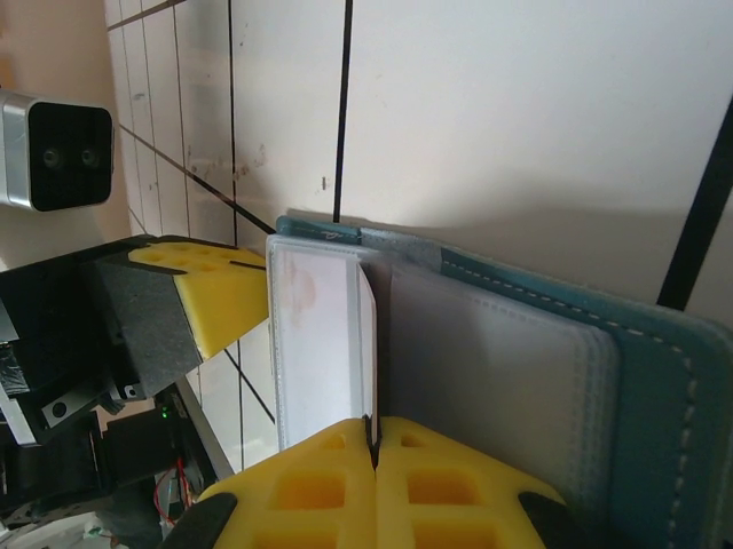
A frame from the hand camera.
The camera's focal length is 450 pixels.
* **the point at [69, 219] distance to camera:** 20.1 centimetres
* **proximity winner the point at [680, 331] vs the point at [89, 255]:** the point at [680, 331]
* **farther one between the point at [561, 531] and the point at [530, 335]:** the point at [530, 335]
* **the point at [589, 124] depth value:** 7.5 centimetres
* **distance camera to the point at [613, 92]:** 7.1 centimetres
